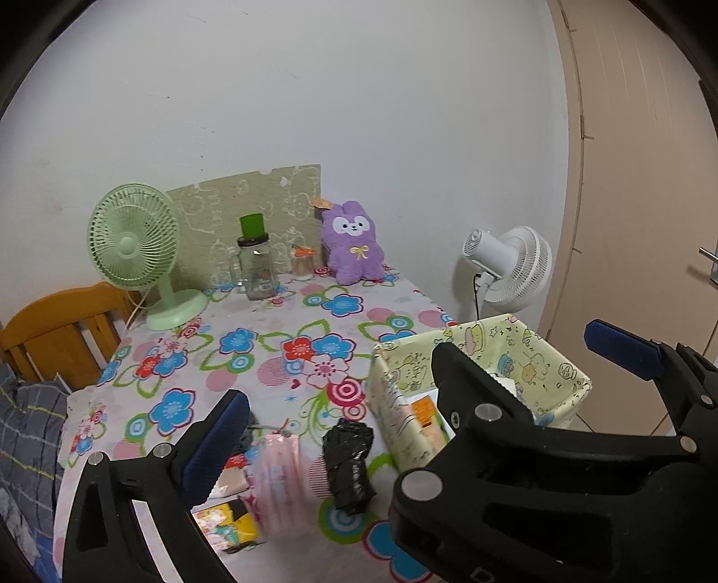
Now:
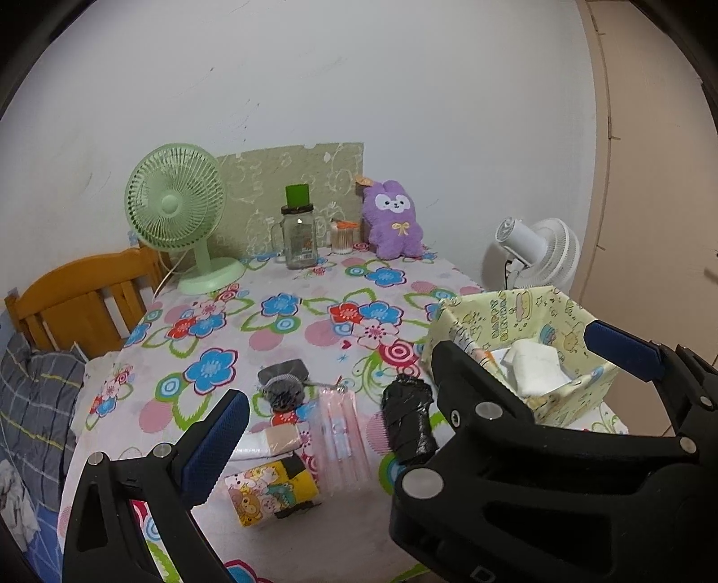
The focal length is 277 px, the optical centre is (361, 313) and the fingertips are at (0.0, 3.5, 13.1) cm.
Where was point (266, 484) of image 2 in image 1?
[215, 524]
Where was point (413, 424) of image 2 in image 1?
[347, 473]
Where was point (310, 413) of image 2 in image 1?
[256, 457]
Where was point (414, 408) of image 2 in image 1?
[348, 457]
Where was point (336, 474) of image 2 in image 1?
[276, 517]
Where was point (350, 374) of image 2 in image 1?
[297, 415]
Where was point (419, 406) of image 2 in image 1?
[353, 455]
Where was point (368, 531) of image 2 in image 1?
[308, 568]
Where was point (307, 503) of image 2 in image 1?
[250, 543]
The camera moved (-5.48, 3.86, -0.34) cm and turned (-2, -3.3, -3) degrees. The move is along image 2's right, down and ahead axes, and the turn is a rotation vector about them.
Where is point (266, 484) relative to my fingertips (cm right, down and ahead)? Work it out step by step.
Same point in image 1: (215, 524)
Lens distortion: too large to triangulate
Depth ≈ 19.0 cm
Right of the camera ≈ -8.0 cm
Down from the camera ≈ 14.4 cm
Offset = (right, down, depth) - fingertips = (-8.0, 14.4, 19.0) - (0.0, 3.5, 13.1) = (-8.0, 10.9, 5.9) cm
Between the fingers? no
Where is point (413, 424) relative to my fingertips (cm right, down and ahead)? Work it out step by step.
Same point in image 1: (347, 473)
Lens distortion: too large to triangulate
Depth ≈ 23.8 cm
Right of the camera ≈ 4.8 cm
Down from the camera ≈ 10.2 cm
Offset = (right, down, depth) - fingertips = (4.8, 10.2, 23.8) - (0.0, 3.5, 13.1) = (4.8, 6.7, 10.7) cm
Between the fingers? no
